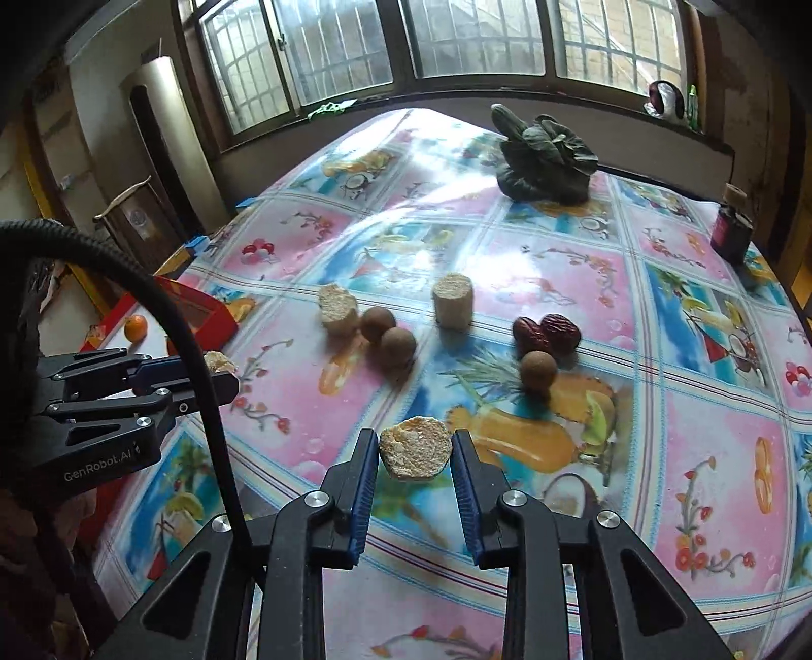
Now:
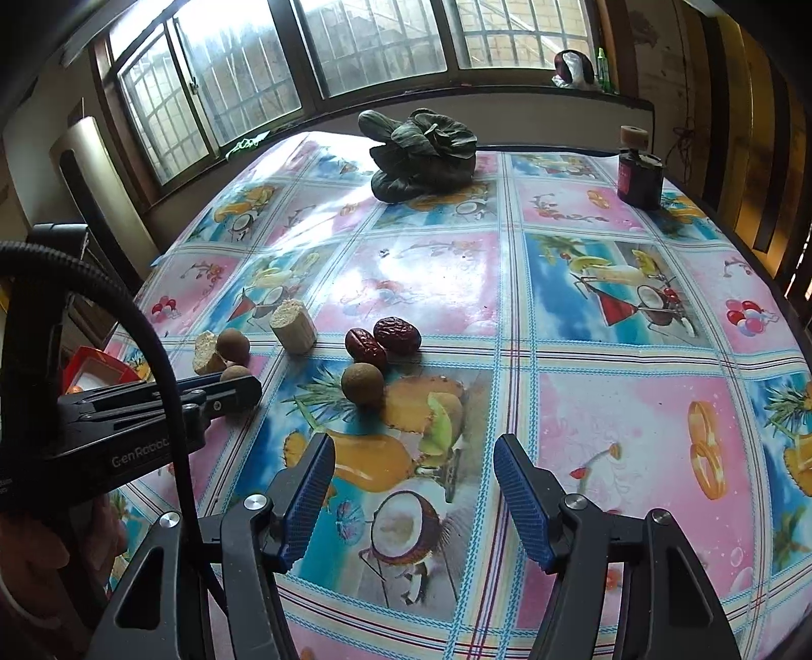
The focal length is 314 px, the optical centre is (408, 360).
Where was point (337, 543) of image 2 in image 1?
hidden
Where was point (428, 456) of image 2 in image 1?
[589, 445]
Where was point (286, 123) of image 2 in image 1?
[375, 94]
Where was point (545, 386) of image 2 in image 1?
[670, 402]
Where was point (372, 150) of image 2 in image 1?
[502, 145]
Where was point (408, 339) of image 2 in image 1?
[574, 338]
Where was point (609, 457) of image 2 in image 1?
[708, 467]
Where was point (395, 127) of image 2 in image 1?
[523, 128]
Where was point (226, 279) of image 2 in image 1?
[337, 234]
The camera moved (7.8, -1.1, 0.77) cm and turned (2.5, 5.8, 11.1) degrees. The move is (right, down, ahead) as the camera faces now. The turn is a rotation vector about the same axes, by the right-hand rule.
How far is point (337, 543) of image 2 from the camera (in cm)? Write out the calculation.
In image 1: hidden, so can't triangulate
Depth by eye ~ 12.0 cm
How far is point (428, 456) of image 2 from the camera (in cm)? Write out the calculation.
In image 1: (589, 445)
Lens distortion: too large to triangulate
Depth by eye ~ 14.0 cm
